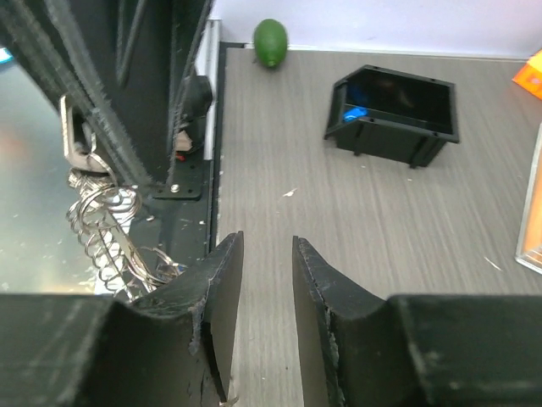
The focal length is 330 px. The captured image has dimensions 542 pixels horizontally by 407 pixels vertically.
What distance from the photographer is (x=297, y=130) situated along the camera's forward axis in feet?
1.753

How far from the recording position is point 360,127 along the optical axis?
467mm

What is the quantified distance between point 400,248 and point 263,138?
0.258m

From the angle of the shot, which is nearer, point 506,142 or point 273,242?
point 273,242

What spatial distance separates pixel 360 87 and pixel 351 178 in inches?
6.24

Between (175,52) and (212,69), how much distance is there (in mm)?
501

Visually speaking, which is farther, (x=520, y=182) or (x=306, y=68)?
(x=306, y=68)

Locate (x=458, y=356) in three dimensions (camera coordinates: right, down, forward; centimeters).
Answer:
(1.8, 1.4, 3.1)

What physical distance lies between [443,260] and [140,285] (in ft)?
1.278

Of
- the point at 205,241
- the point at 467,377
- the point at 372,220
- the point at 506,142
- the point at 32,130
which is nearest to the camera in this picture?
the point at 467,377

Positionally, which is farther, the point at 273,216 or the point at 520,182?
the point at 520,182

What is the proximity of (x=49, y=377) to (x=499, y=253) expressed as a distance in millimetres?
540

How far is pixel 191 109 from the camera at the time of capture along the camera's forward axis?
389 millimetres

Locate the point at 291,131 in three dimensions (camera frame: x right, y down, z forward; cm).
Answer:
(3.1, -11.4, 53.1)

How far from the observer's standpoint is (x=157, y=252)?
413 mm

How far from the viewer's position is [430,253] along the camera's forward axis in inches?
17.50

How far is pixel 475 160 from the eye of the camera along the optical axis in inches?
20.87

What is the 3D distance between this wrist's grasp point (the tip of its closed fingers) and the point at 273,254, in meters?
0.283

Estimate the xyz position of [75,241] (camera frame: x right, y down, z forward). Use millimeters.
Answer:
(-248, 48, 415)

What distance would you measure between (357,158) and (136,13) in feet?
1.476

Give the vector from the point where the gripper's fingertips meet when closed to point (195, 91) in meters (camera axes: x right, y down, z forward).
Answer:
(-0.086, -0.147, 0.231)

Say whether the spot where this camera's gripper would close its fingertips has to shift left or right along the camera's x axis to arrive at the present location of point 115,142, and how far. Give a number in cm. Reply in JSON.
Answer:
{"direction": "left", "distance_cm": 4.5}

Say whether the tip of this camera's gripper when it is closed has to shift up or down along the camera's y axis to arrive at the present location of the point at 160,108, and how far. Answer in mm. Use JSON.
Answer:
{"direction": "up", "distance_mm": 50}

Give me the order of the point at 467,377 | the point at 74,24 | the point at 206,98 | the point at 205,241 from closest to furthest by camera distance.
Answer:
the point at 467,377
the point at 74,24
the point at 206,98
the point at 205,241

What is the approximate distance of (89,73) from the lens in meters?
0.089

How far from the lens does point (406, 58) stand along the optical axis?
64.6cm

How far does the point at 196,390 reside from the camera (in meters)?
0.072
